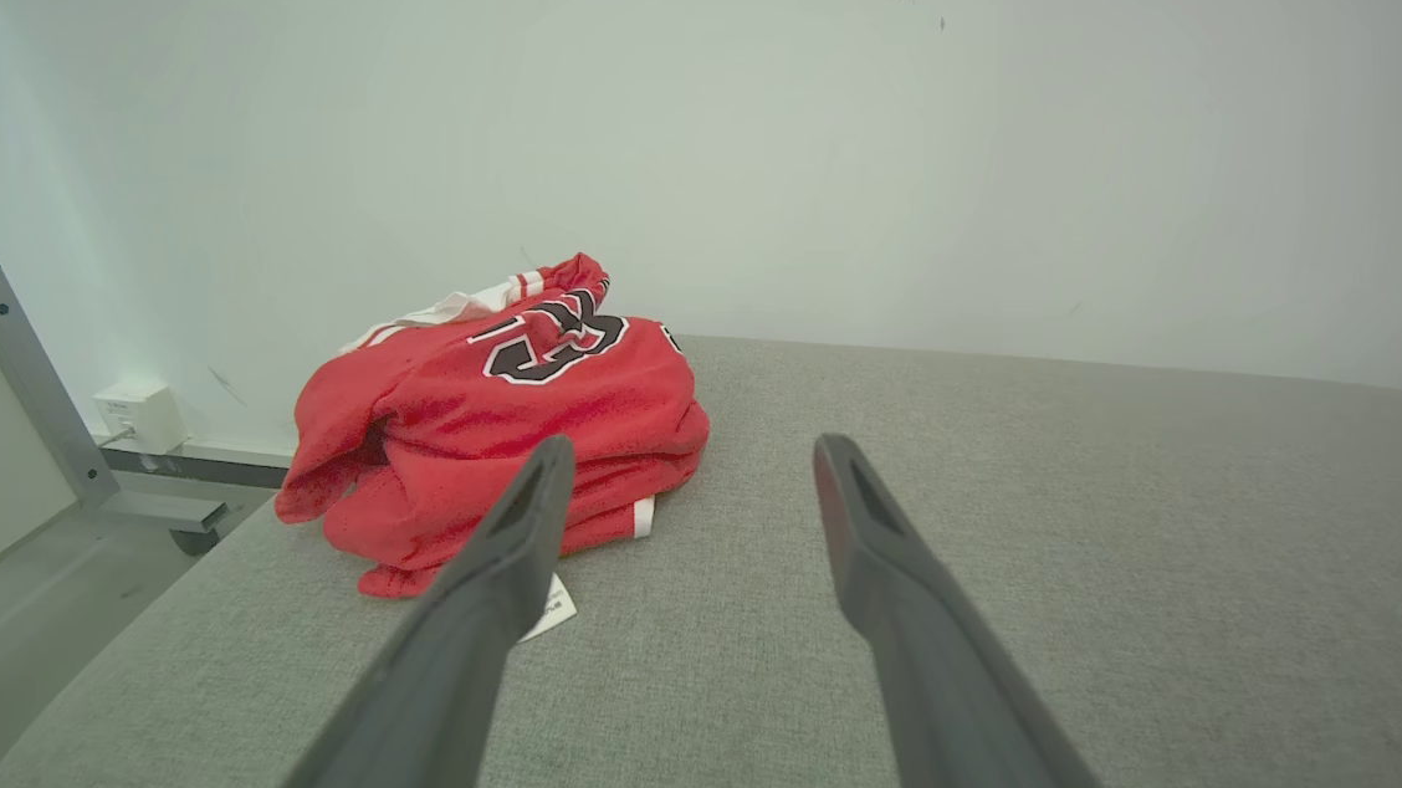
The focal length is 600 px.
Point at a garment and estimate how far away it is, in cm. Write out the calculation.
Location: (505, 367)
Edges: (275, 501), (690, 370)
Apparent size = sqrt((690 - 275)^2 + (501 - 370)^2) = 435 px
True size ≈ 21.1 cm
Distance from the camera = focal length * true size / apparent size = 600 * 21.1 / 435 = 29.1 cm
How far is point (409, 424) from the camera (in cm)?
28.7
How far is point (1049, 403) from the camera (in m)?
0.393
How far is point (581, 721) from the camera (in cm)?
21.4
